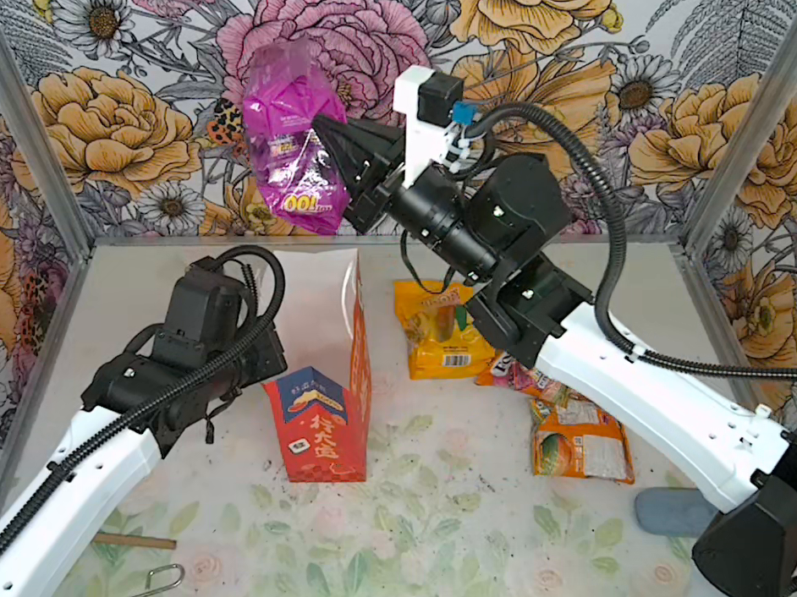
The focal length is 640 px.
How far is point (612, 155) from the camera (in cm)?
113.1
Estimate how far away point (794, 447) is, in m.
0.458
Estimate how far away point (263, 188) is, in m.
0.597
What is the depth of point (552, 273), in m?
0.556
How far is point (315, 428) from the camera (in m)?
0.826
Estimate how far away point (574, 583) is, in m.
0.841
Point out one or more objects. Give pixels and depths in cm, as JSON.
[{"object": "wooden toy mallet", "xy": [103, 538], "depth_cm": 87.4}]
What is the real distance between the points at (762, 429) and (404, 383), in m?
0.616
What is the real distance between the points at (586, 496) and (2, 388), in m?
0.903
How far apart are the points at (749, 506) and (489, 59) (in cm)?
76.5
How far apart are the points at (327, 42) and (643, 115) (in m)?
0.537
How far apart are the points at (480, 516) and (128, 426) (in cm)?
56.7
